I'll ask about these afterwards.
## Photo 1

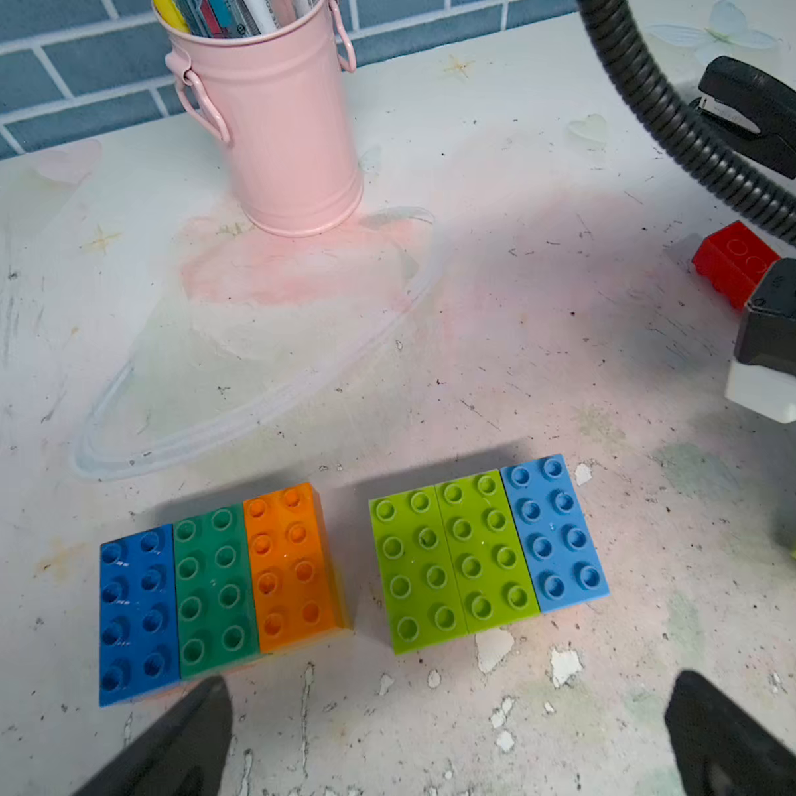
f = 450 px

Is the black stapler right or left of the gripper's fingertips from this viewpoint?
right
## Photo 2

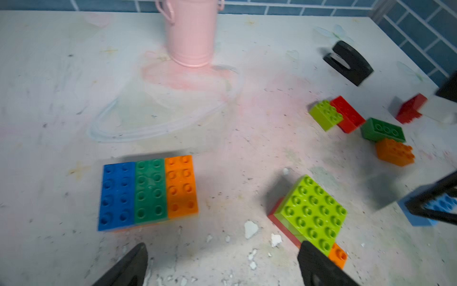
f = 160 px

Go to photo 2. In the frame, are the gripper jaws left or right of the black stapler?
left
